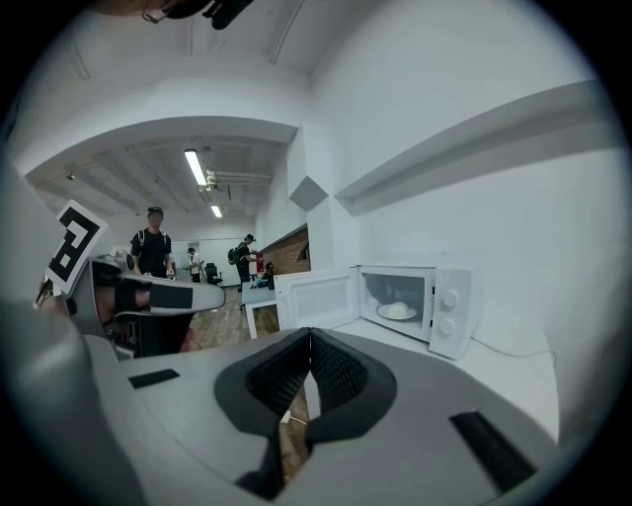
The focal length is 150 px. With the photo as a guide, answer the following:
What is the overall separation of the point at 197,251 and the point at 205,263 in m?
0.53

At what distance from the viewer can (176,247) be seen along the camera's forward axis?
4304mm

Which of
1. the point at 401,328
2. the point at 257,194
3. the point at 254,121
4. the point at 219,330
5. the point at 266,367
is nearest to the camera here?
the point at 266,367

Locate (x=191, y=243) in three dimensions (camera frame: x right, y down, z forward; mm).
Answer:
(-4480, -359, 4518)

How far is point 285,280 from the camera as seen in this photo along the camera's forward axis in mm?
516

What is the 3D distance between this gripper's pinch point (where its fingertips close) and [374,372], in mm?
63

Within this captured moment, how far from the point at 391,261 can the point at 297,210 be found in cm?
126.4

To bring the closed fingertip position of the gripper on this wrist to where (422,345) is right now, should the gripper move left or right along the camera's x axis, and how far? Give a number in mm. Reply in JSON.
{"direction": "right", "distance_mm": 346}

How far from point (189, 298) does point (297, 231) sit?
1.97 metres

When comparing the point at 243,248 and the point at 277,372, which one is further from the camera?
the point at 243,248

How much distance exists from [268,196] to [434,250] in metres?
3.44

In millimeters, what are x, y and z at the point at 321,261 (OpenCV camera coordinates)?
(56, 63, 1173)

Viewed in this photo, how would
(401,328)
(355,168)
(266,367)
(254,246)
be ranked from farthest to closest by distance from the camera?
1. (254,246)
2. (355,168)
3. (401,328)
4. (266,367)

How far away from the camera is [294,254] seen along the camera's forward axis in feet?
7.74

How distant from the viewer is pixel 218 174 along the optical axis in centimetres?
252.4

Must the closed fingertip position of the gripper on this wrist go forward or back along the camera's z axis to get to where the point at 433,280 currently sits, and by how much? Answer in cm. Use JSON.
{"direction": "forward", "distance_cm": 25.2}

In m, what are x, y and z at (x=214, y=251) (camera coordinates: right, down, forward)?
(-3.590, -0.071, 4.804)

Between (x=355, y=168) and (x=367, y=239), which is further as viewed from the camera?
(x=367, y=239)

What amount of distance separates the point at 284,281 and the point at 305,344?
0.43 meters

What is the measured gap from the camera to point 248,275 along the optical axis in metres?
3.83

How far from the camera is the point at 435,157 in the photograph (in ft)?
1.64

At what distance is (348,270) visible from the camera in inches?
23.88

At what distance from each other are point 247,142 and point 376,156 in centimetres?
261.3

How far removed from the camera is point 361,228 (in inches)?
39.25

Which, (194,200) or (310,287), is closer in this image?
(310,287)

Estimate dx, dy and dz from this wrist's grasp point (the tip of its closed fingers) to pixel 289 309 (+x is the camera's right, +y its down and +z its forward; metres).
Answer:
(-0.081, 0.150, 0.408)

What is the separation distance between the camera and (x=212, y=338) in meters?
1.82
